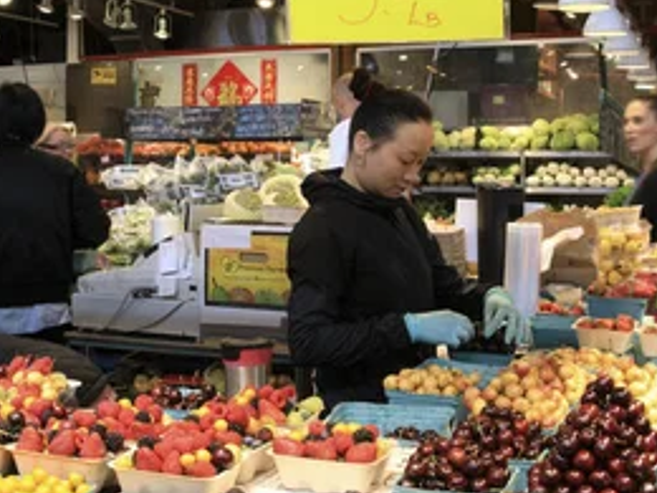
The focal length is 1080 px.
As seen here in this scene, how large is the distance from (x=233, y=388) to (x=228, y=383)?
67 millimetres

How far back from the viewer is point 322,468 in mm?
2474

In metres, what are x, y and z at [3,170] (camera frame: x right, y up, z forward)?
(-1.41, 0.33, 4.59)

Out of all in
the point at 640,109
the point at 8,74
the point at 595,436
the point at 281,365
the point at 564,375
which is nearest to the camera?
the point at 595,436

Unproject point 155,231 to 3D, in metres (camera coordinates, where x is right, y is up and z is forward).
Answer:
(-0.91, 0.08, 5.58)

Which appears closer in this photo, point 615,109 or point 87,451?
point 87,451

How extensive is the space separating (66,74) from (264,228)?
9.94 meters

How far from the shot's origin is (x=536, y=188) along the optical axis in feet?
34.1

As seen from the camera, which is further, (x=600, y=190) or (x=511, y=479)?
(x=600, y=190)

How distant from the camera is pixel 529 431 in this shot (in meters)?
2.57

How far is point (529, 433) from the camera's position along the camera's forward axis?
2.56m

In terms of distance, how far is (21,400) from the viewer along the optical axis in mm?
2940

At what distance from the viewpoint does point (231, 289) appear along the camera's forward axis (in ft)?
16.7

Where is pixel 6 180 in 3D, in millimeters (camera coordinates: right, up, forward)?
(-1393, 284, 4566)

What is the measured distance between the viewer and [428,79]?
452 inches

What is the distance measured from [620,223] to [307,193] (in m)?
2.30

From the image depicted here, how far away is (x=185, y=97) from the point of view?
13504mm

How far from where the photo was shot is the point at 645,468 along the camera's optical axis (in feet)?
7.53

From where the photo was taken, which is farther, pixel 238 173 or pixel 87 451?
pixel 238 173

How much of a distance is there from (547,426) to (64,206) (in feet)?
8.63

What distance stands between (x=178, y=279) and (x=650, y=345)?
2367mm

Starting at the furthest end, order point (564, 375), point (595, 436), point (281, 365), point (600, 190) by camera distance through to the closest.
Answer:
point (600, 190), point (281, 365), point (564, 375), point (595, 436)

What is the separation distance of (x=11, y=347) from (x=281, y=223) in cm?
154
